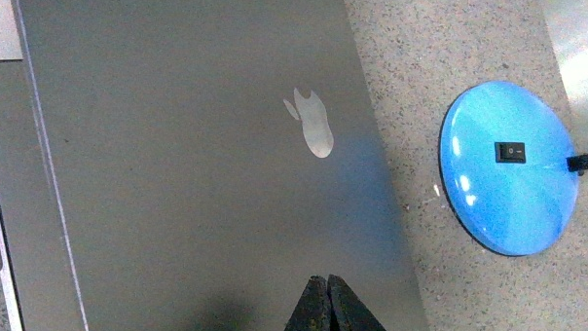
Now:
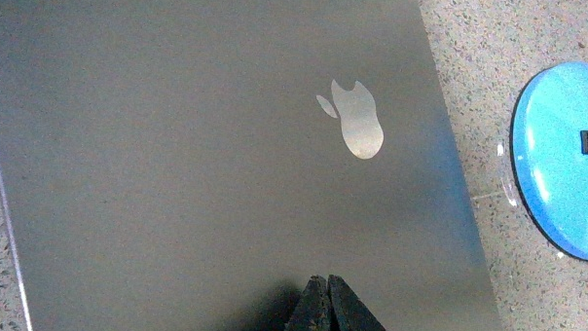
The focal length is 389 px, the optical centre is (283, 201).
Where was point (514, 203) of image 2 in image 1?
[441, 206]
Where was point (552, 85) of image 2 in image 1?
[478, 100]
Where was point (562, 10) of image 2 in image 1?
[488, 35]
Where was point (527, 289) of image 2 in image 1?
[452, 281]
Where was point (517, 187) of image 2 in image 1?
[444, 191]
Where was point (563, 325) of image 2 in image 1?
[484, 312]
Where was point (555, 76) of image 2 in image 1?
[481, 92]
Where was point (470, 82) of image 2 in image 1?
[402, 99]
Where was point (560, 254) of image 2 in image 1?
[483, 250]
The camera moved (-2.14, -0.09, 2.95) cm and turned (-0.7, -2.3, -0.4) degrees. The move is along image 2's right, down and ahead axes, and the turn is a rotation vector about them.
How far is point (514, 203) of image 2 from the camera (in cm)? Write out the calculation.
Same point in image 1: (441, 206)
Lens distortion: small
Corrected for the turn = (441, 206) rotated by (0.7, 2.3, 0.4) degrees = (459, 202)
Shift in x = 459 - 514 = -55 px
Pixels from centre = 459 - 283 = 176 px
Depth = (focal length · move right - pixels from centre · move ahead) / shift = (389 · (-2.14) - 176 · 2.95) / (-55) = (-832.46 - 519.2) / (-55) = -1351.66 / (-55) = 24.6 cm
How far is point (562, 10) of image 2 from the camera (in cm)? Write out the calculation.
Same point in image 1: (488, 35)
Lens distortion: small
Corrected for the turn = (488, 35) rotated by (0.7, 2.3, 0.4) degrees = (511, 27)
Shift in x = 511 - 562 = -51 px
Pixels from centre = 511 - 283 = 228 px
Depth = (focal length · move right - pixels from centre · move ahead) / shift = (389 · (-2.14) - 228 · 2.95) / (-51) = (-832.46 - 672.6) / (-51) = -1505.06 / (-51) = 29.5 cm
